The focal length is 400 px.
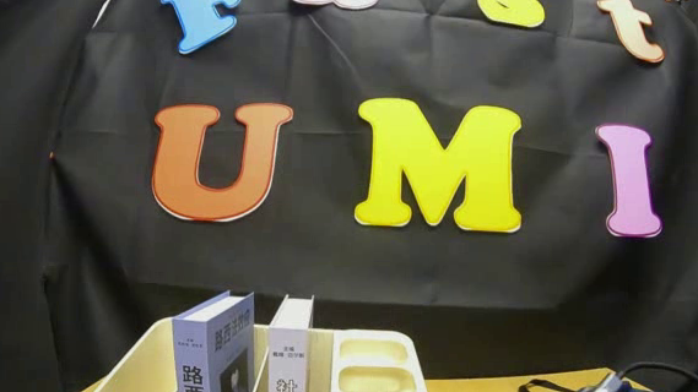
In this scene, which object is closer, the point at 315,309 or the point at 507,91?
the point at 315,309

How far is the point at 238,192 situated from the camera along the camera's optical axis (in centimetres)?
76.2

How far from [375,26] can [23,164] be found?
87.1 centimetres

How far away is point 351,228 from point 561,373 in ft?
1.989

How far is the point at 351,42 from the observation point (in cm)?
82.6

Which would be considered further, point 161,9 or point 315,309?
point 161,9

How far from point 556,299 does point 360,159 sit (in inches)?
20.88

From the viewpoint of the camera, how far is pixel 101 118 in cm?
76.6

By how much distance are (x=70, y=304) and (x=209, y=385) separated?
677 millimetres

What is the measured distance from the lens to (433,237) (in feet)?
2.461

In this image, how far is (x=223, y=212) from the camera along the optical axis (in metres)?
0.753

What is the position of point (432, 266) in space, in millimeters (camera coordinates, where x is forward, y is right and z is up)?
(738, 165, -153)

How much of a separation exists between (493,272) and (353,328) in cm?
31.1

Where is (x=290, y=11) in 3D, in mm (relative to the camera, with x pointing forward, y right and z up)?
(842, -132, 516)

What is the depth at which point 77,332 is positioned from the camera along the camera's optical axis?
0.691 m

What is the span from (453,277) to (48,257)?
90.1 cm

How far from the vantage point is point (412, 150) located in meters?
0.781

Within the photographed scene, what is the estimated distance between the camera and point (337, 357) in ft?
1.363

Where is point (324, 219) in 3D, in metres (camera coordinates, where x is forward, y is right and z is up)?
(0.755, -0.048, -0.052)

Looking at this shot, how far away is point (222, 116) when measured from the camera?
79.7 centimetres
